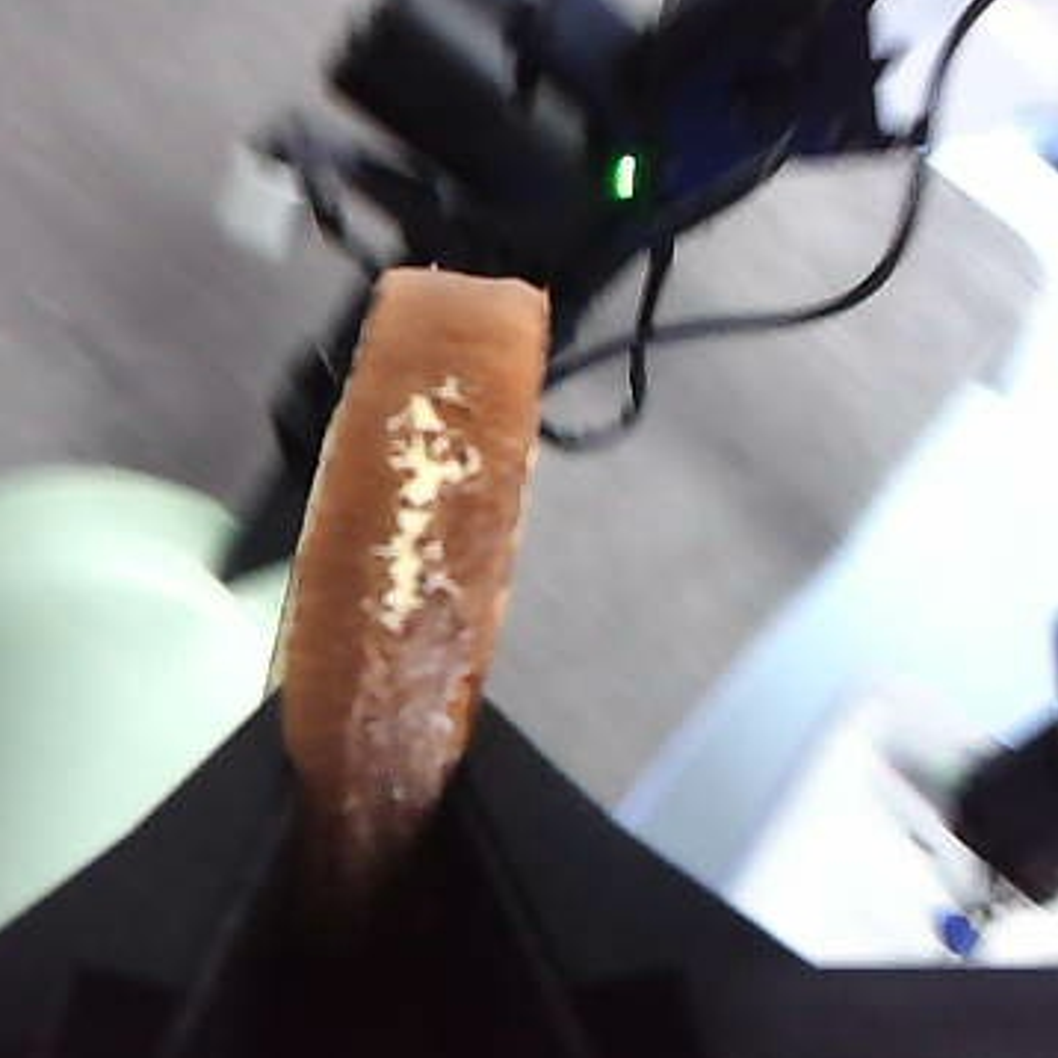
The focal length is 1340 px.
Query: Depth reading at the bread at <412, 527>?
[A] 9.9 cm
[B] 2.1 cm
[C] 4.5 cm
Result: A
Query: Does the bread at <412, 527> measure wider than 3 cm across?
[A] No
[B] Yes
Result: A
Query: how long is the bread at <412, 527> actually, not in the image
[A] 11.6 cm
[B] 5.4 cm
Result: B
